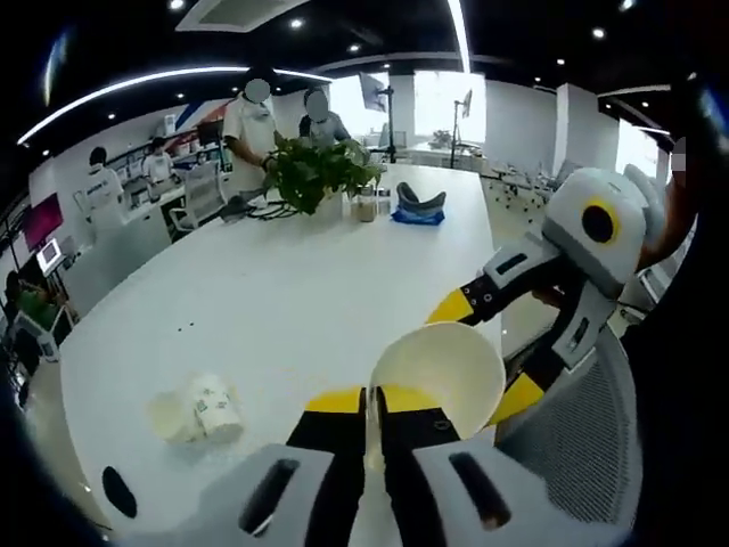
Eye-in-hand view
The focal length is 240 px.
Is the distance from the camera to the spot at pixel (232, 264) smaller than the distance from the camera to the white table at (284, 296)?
No.

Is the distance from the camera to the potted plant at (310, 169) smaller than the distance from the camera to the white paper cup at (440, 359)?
No.

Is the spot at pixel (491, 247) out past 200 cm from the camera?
No.

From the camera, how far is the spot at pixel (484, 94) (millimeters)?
About 3652 mm.

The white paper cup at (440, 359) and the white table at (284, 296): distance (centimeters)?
About 43.5 cm.

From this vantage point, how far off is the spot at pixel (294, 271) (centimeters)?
About 58.1 cm.

